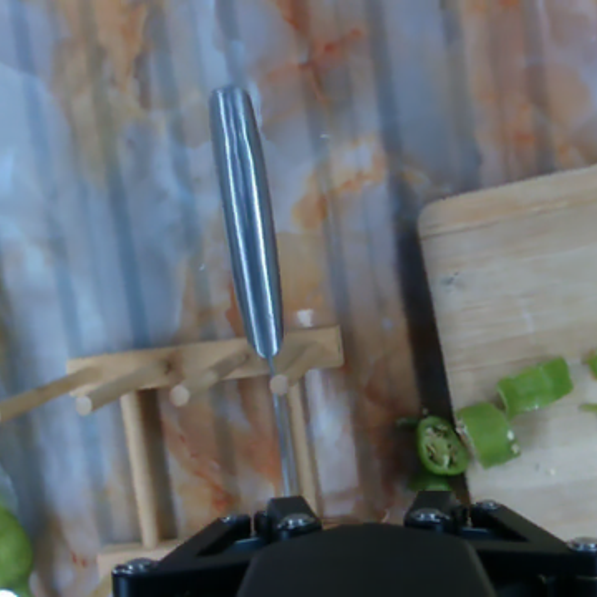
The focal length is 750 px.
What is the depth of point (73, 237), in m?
0.44
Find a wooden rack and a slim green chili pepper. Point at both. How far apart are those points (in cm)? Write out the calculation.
Wooden rack: at (166, 370), depth ≈ 41.6 cm
Slim green chili pepper: at (541, 383), depth ≈ 38.1 cm
Gap in the image plane ≈ 20.0 cm
Depth gap = 41.6 - 38.1 = 3.5 cm
Straight-line distance = √(gap in the image plane² + depth gap²) = √(20.0² + 3.5²) = 20.3 cm
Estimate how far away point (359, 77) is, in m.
0.41
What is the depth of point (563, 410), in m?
0.40
